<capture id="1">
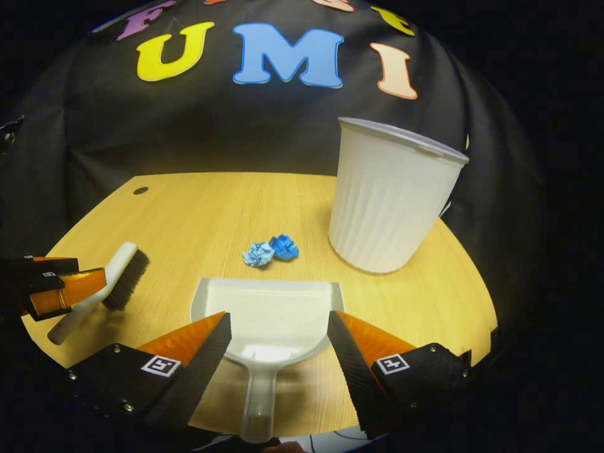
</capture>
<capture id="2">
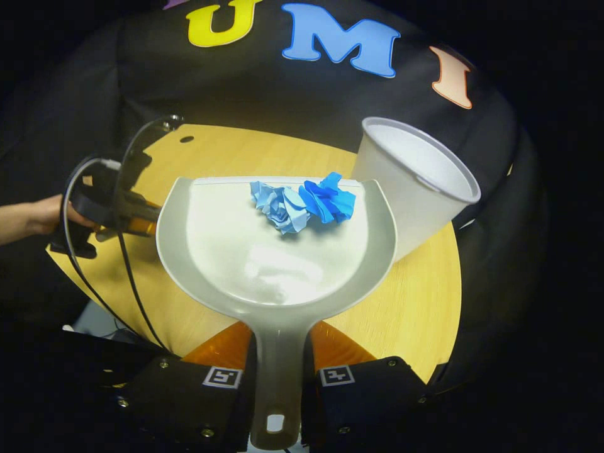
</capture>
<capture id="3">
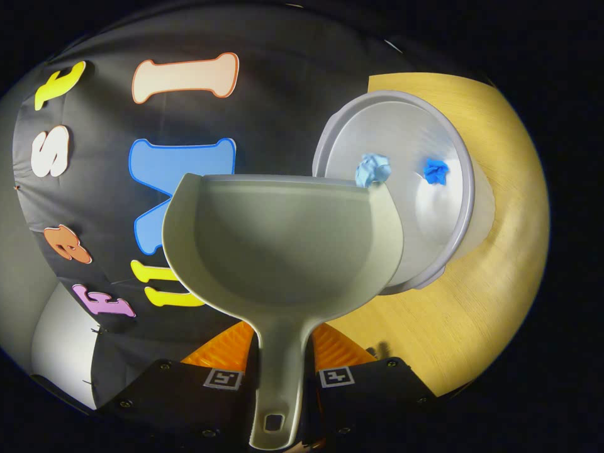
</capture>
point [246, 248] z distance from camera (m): 0.158
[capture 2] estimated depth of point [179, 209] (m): 0.152
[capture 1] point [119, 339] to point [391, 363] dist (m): 0.307
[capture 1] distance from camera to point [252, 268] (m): 0.306
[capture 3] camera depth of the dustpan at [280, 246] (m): 0.161
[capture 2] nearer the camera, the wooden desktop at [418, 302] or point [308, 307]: point [308, 307]
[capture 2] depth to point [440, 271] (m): 0.397
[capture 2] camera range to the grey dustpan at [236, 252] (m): 0.156
